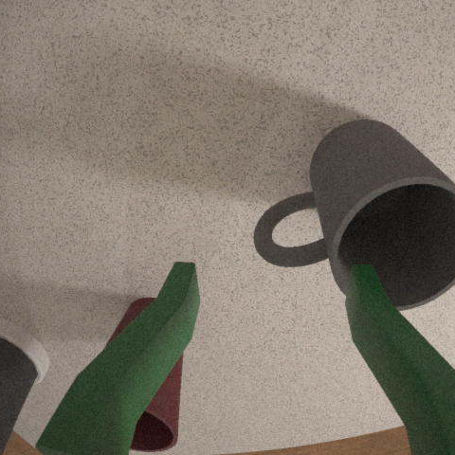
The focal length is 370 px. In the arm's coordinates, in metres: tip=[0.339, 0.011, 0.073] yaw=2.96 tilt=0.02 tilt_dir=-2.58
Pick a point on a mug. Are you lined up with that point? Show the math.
Mug: pixel (389, 228)
Spot straight below the gripper: (272, 186)
Gap right in the image: about 0.075 m
Gap up in the image: about -0.016 m
Image right, in the arm's axes = (cos(yaw), sin(yaw)) = (cos(2.96), sin(2.96)) = (-0.984, 0.181)
Image up, in the arm's axes = (-sin(yaw), cos(yaw)) = (-0.181, -0.984)
Move = gap right * image right + gap up * image up = 0.075 * (-0.984, 0.181) + (-0.016) * (-0.181, -0.984) = (-0.071, 0.029) m
Target = tip + move = (0.339, 0.011) + (-0.071, 0.029) = (0.268, 0.040) m
Length of the move = sqrt((-0.071)^2 + 0.029^2) = 0.077 m
Lined up (within 0.02 m)? 0.077 >= 0.02, so no
